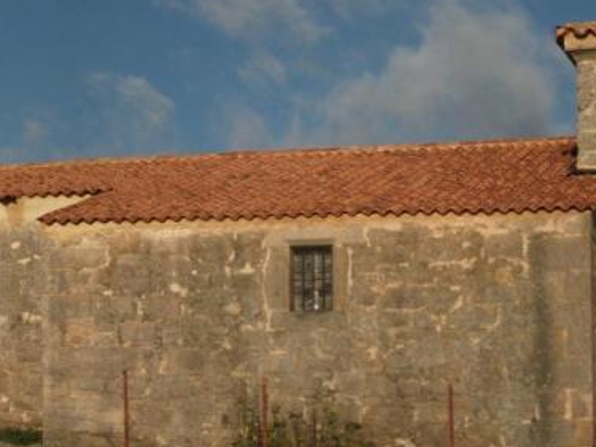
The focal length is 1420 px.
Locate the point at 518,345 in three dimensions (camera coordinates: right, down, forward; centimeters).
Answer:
(300, 168, 1923)

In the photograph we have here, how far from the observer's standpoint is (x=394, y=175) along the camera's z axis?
21.8 metres

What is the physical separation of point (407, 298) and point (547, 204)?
96.6 inches

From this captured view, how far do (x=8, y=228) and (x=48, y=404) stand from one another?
12.1ft

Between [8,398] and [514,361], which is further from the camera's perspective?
[8,398]

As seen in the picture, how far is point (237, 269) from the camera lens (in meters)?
21.1

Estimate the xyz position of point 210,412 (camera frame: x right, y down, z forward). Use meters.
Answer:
(-1.24, 2.74, 21.07)

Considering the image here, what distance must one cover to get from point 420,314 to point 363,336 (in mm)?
914

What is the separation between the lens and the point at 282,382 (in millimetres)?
20686

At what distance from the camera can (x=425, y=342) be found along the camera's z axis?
19855 millimetres

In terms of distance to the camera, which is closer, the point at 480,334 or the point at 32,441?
the point at 480,334

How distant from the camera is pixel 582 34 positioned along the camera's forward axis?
2010 centimetres

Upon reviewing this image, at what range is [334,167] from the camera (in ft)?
75.0

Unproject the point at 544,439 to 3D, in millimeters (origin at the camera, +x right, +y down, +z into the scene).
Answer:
(3298, 2909, 18934)

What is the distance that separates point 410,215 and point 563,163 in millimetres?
2739

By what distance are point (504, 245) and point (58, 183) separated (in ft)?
28.2

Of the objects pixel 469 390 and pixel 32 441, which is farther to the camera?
pixel 32 441

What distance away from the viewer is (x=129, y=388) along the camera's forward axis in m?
21.6

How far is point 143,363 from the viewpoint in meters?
21.6

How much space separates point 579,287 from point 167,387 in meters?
6.39

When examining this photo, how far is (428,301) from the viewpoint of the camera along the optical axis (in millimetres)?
19875
